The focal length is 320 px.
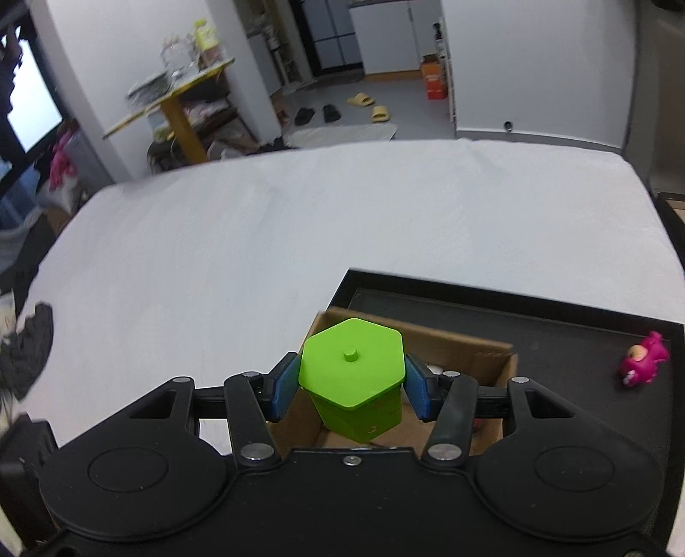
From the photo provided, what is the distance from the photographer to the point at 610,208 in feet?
1.247

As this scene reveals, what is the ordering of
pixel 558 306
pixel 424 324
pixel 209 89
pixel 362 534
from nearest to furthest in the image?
1. pixel 362 534
2. pixel 558 306
3. pixel 424 324
4. pixel 209 89

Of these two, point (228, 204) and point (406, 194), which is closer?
point (406, 194)

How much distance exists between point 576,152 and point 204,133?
1556 mm

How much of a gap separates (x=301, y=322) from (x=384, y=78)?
2670 mm

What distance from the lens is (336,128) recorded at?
1.819 m

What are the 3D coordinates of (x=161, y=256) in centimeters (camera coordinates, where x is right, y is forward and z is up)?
(-39.6, 57.3, 5.4)

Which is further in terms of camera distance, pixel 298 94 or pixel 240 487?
pixel 298 94

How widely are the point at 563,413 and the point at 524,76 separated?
1.572 m

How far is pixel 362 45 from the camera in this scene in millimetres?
2140

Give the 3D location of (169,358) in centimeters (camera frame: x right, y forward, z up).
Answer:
(-26.3, 39.5, -10.8)

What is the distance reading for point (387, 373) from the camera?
0.397 feet

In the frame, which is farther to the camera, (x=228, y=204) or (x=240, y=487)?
(x=228, y=204)

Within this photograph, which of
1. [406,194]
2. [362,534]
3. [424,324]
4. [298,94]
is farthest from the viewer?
[298,94]

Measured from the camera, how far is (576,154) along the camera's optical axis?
1.566 ft

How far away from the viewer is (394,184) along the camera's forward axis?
53.3 cm

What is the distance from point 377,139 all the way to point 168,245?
1.327 meters

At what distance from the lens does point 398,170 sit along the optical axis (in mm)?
563

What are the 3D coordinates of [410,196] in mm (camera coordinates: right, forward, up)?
(93, 502, 141)

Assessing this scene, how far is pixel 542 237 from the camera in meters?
0.384

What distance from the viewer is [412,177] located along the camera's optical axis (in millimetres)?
537

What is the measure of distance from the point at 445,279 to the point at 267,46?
10.549ft

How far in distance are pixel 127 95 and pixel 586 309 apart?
1212 millimetres
